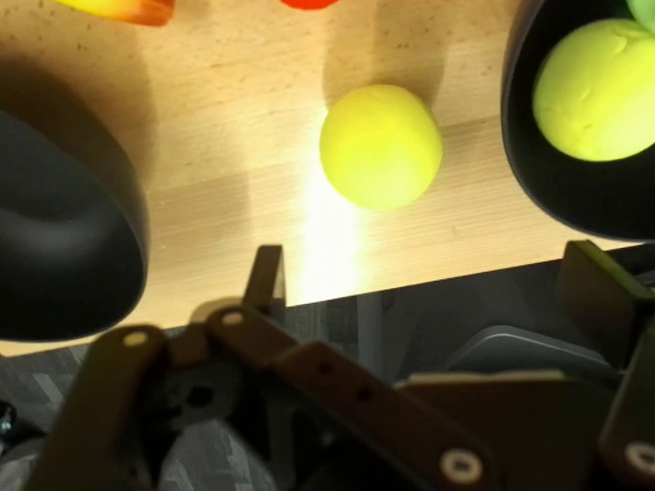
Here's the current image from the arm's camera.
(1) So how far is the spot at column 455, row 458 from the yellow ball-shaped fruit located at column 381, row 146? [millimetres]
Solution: 166 mm
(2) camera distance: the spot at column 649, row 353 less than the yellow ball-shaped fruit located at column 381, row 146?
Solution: yes
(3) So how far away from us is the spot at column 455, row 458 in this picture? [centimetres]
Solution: 6.7 cm
